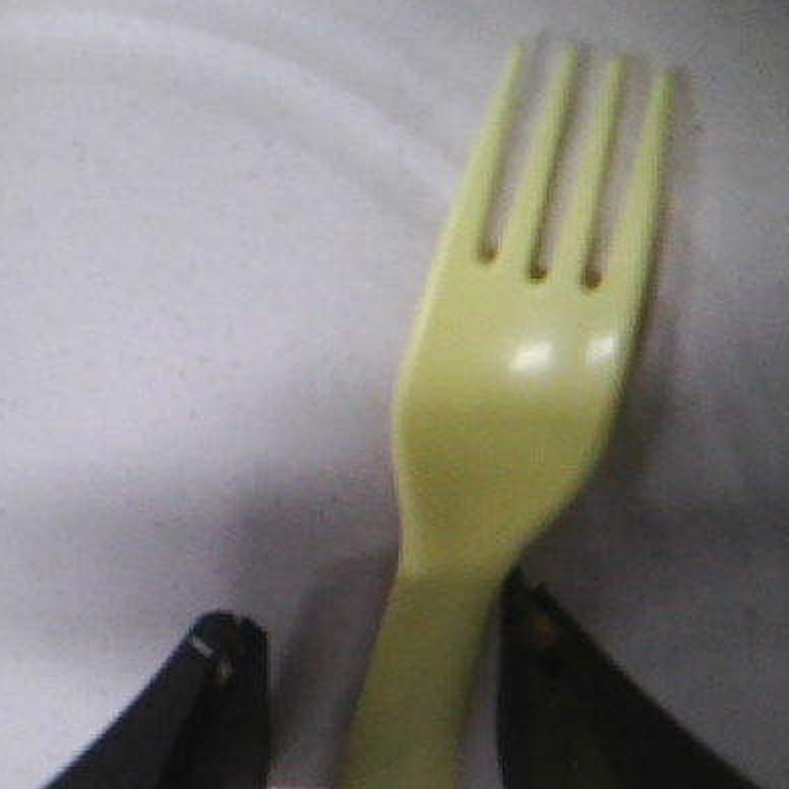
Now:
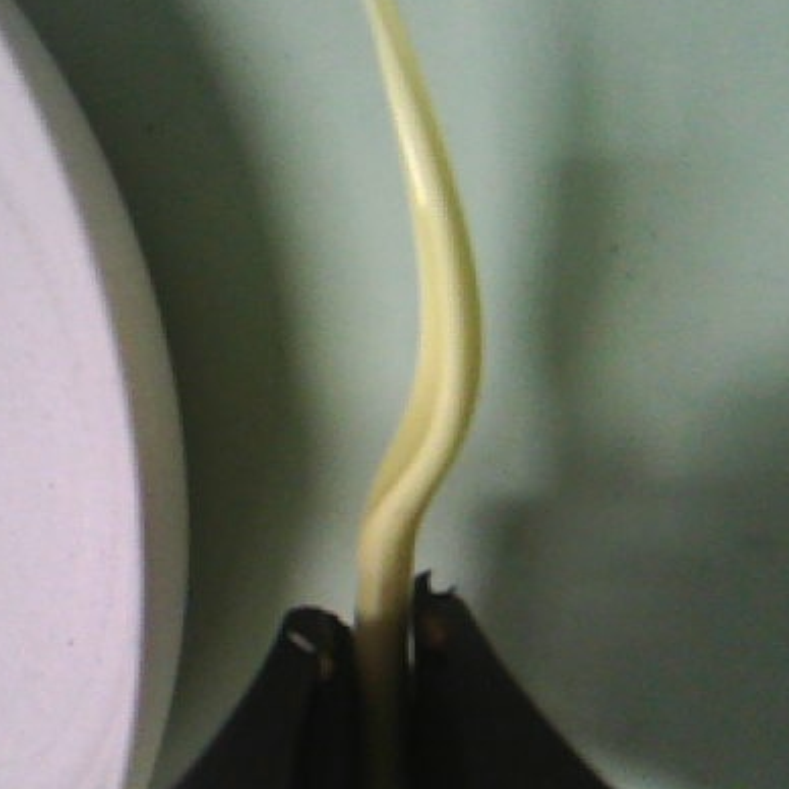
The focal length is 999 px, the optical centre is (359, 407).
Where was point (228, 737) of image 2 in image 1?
on the gripper
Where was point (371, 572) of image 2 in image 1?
moved
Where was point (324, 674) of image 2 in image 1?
on the gripper
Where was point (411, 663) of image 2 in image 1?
on the gripper
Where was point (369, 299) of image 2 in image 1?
out of view
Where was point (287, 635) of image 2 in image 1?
on the gripper
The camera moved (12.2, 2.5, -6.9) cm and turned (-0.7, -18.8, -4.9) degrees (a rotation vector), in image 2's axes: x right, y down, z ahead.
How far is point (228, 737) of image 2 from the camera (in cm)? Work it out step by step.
Match in image 1: it moves with the camera, so can't triangulate
Depth ≈ 8.5 cm
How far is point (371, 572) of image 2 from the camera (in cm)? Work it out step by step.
Match in image 1: it moved, so can't triangulate
Depth ≈ 10.9 cm
